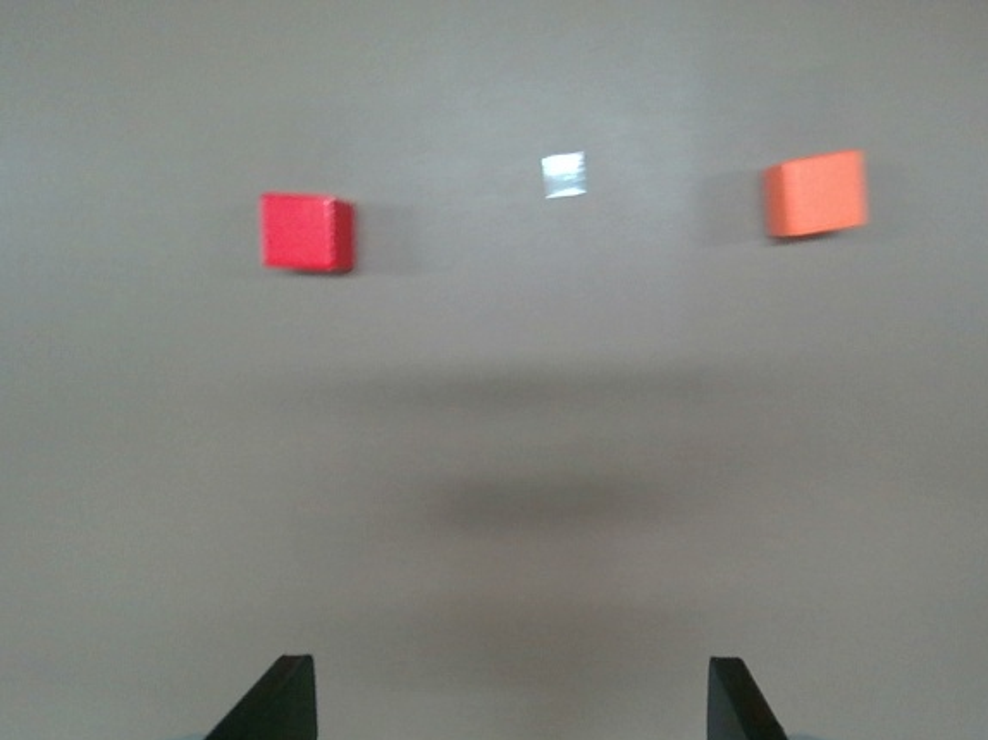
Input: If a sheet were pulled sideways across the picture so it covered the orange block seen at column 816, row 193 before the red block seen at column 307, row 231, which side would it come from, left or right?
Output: right
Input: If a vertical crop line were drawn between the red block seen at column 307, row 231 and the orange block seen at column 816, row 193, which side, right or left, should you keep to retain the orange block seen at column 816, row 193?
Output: right
